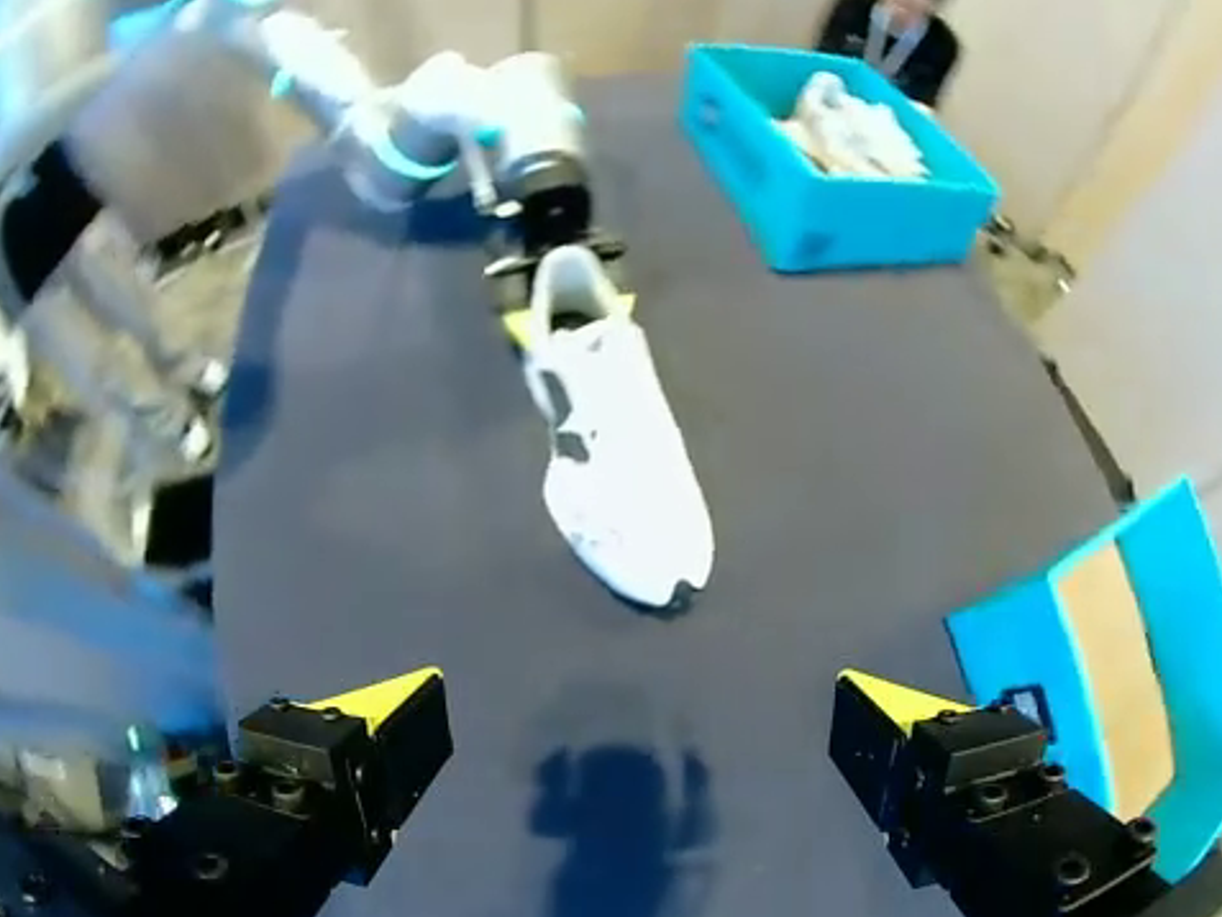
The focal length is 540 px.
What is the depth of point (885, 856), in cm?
33.5
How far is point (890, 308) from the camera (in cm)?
56.4
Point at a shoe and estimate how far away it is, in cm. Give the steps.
Position in the image: (626, 505)
Opposite edges: (551, 452), (669, 409)
Span in pixels = √((669 − 551)² + (452 − 409)²) = 126 px
Actual span ≈ 9.6 cm
Distance from the camera = focal length × actual span / span in pixels = 540 × 9.6 / 126 = 41.1 cm
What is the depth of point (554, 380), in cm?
40.3
